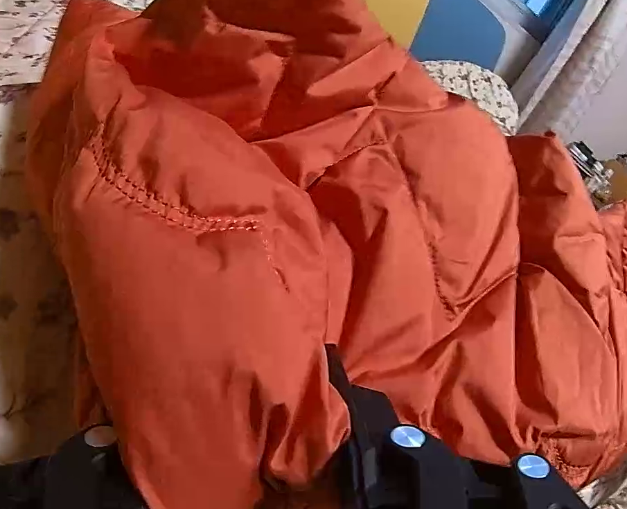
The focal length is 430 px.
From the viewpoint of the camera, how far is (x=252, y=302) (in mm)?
84

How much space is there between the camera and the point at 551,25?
150.6cm

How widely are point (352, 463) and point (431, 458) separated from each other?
0.015 meters

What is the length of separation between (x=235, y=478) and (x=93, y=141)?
85 millimetres

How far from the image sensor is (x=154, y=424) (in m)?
0.071

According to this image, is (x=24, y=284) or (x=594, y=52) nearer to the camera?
(x=24, y=284)

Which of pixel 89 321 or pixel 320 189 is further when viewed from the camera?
pixel 320 189

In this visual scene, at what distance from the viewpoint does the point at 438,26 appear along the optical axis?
3.857ft

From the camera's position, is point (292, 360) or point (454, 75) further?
point (454, 75)

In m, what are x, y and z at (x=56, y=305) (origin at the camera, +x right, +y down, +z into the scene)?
(-0.096, 0.020, 0.140)

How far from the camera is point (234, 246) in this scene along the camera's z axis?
0.299 feet

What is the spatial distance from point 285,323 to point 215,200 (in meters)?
0.033

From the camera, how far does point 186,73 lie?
0.125m

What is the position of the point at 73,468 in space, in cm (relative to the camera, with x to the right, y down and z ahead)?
(-4.1, 3.9, 6.1)

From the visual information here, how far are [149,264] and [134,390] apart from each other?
0.084 ft

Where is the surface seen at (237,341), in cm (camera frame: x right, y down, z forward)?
(-1.4, 1.6, 7.9)

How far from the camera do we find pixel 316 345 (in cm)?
8.9

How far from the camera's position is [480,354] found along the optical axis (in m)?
0.141

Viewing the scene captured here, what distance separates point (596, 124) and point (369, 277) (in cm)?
245.0

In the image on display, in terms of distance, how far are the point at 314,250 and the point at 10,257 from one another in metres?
0.124

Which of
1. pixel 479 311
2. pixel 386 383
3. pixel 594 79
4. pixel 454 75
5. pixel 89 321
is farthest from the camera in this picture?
pixel 594 79

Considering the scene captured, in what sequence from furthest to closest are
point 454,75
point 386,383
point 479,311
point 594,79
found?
point 594,79
point 454,75
point 479,311
point 386,383

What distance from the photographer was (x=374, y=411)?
0.087m
